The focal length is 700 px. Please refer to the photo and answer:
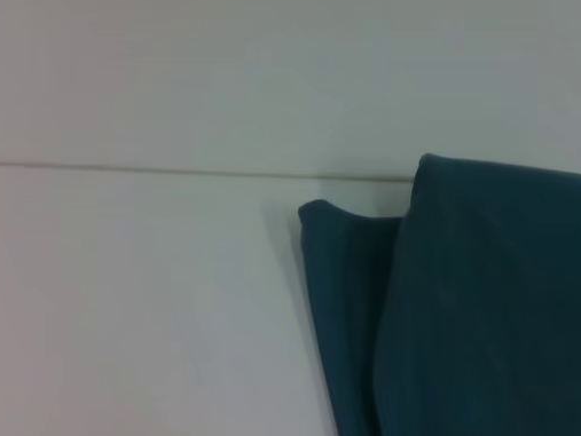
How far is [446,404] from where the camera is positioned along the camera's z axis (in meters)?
0.247

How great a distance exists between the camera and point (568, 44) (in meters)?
0.432

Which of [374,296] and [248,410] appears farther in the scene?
[374,296]

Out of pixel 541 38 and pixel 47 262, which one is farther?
pixel 541 38

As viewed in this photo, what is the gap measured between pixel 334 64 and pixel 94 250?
16.9cm

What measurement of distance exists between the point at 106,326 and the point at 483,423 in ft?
0.445

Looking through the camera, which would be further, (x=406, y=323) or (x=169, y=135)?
(x=169, y=135)

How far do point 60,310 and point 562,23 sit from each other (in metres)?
0.360

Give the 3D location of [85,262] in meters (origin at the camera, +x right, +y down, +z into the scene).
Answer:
(-0.074, 0.016, 0.256)

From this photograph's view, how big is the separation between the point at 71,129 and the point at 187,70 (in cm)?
6.8

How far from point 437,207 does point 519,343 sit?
69mm

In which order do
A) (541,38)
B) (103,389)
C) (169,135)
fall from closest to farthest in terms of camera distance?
1. (103,389)
2. (169,135)
3. (541,38)

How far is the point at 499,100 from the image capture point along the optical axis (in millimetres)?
377

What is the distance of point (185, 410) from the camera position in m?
0.228

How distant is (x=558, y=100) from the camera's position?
389 millimetres

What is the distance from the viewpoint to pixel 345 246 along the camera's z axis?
28.4 centimetres

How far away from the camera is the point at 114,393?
8.92 inches

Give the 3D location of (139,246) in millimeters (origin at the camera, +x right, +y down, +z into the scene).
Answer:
(-57, 11, 266)

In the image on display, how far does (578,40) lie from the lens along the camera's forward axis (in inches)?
17.23

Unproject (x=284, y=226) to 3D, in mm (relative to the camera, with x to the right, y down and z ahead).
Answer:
(-2, 3, 287)

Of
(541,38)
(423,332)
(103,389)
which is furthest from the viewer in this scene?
(541,38)

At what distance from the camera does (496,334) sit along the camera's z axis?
270mm

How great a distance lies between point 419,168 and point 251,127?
0.080 meters
